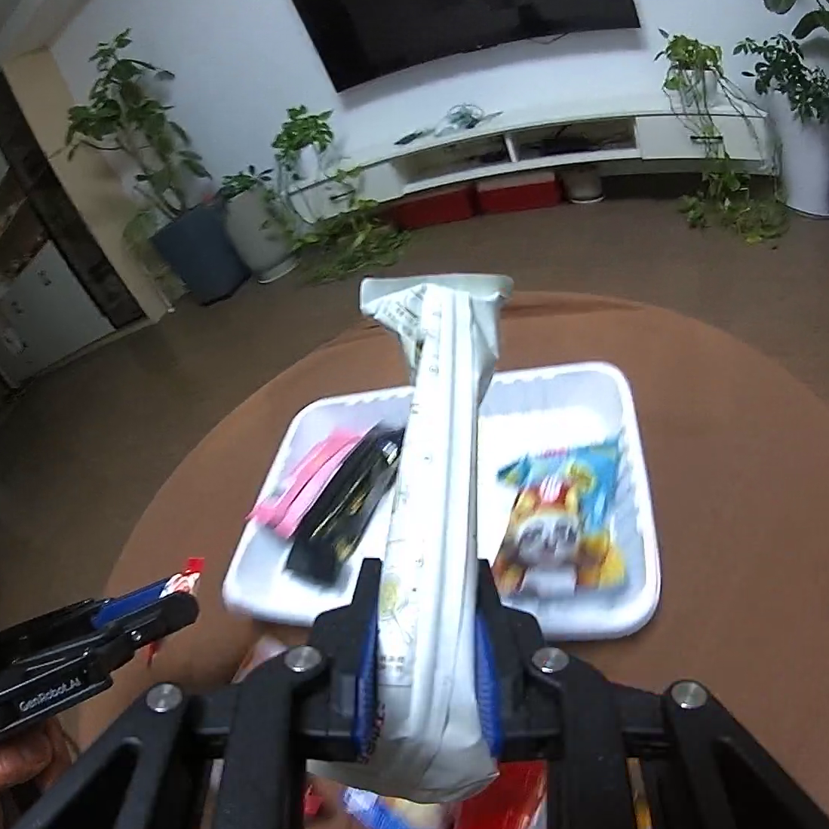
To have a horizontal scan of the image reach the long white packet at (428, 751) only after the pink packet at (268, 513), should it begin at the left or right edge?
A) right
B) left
B
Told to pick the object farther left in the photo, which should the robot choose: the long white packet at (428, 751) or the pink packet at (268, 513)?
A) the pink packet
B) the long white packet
A
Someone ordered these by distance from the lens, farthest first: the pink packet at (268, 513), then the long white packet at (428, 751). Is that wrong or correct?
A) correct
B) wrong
A
